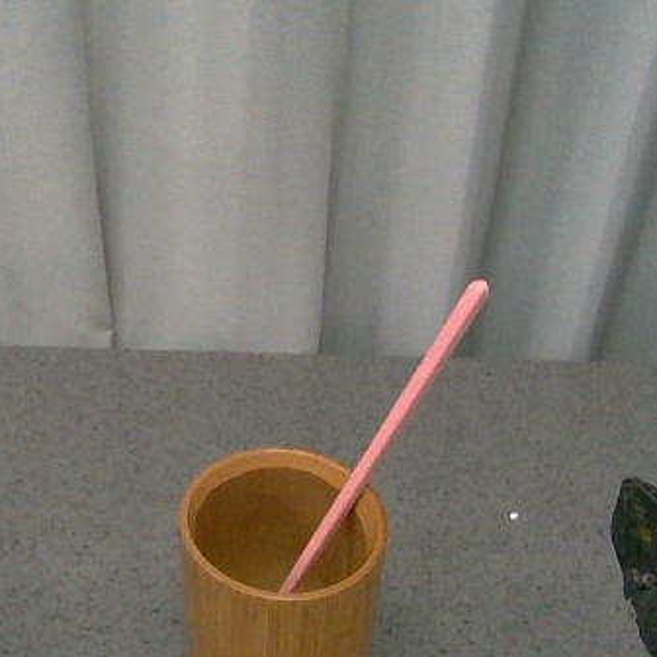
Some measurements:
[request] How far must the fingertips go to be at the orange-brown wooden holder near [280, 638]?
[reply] 20.7 centimetres
